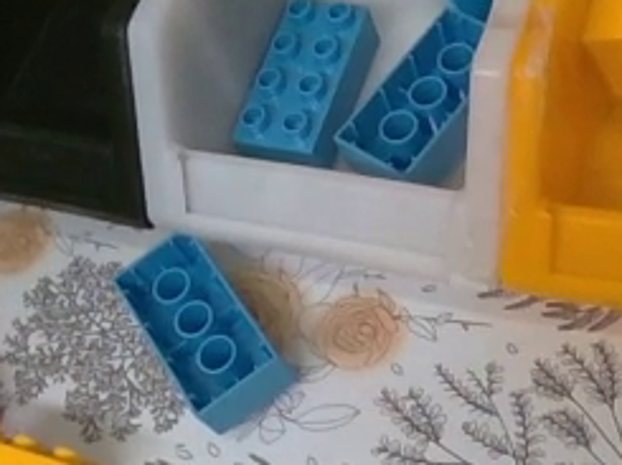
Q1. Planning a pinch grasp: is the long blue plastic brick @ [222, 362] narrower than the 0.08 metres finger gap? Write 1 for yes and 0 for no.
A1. 1

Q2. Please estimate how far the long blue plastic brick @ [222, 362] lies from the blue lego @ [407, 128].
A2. The distance is about 0.100 metres.

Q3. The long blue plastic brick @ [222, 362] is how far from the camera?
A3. Around 0.322 metres.

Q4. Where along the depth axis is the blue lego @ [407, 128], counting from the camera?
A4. About 0.335 metres.

